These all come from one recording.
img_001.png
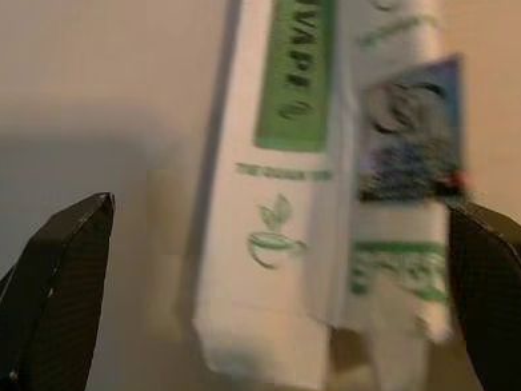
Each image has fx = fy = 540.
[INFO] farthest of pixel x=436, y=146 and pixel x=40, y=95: pixel x=40, y=95
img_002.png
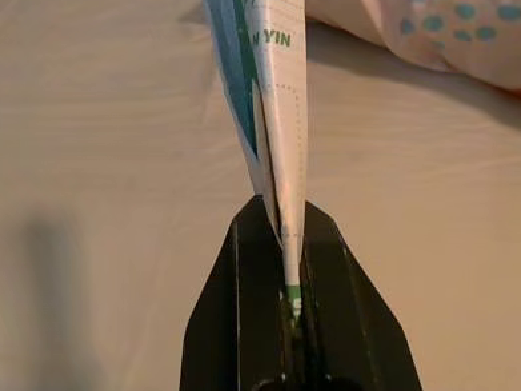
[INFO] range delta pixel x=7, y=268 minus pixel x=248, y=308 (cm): 26.4
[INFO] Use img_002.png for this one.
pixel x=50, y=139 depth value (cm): 42.7
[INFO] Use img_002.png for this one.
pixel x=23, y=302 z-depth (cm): 32.2
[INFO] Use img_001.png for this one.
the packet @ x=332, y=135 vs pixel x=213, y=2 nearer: packet @ x=332, y=135
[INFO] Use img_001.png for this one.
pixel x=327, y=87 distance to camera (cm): 11.5
